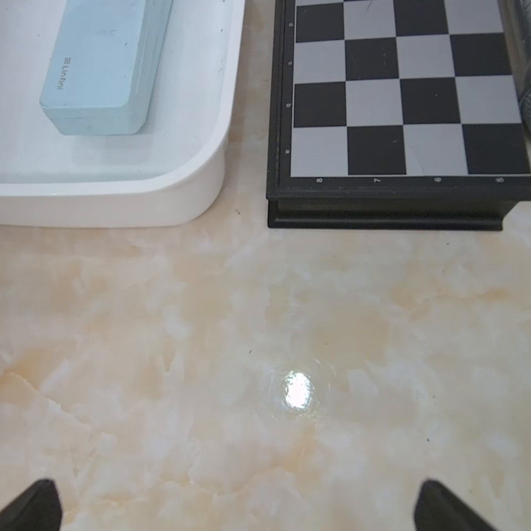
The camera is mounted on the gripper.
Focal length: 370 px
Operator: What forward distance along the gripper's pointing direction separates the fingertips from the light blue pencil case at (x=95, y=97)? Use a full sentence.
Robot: Looking down the gripper's axis, the fingertips are behind the light blue pencil case at (x=95, y=97) by 0.217 m.
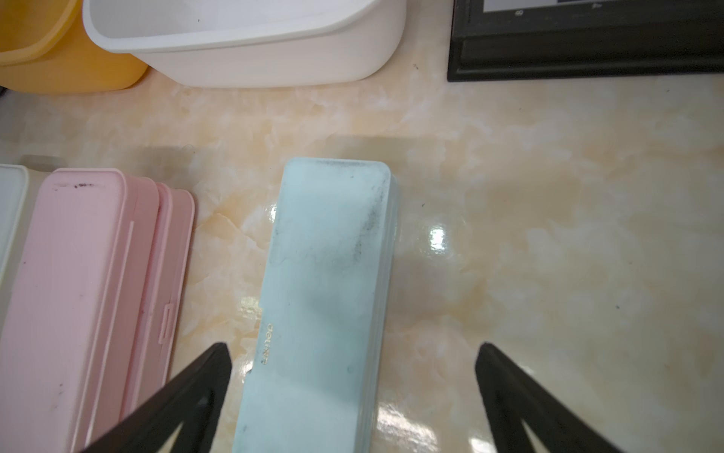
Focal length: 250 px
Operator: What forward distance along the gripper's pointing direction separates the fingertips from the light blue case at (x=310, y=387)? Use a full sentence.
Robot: Looking down the gripper's axis, the fingertips are behind the light blue case at (x=310, y=387) by 0.014 m.
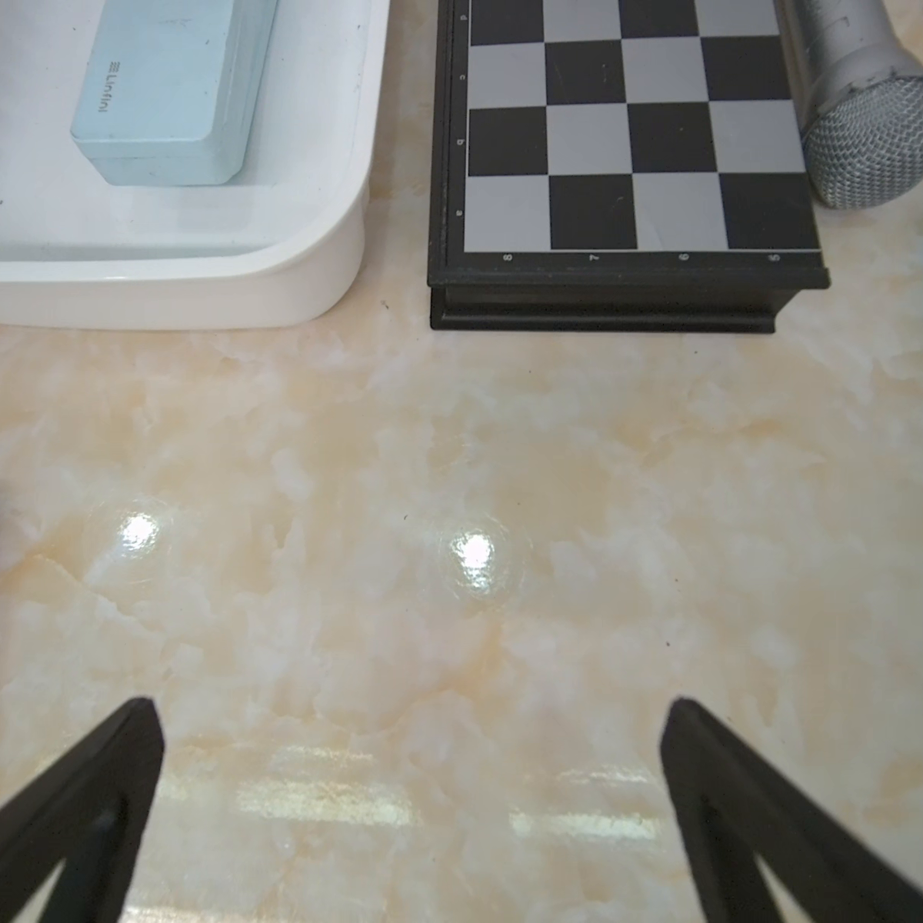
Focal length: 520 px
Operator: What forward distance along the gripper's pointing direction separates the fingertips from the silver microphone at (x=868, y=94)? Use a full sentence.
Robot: Looking down the gripper's axis, the fingertips are behind the silver microphone at (x=868, y=94) by 0.197 m.
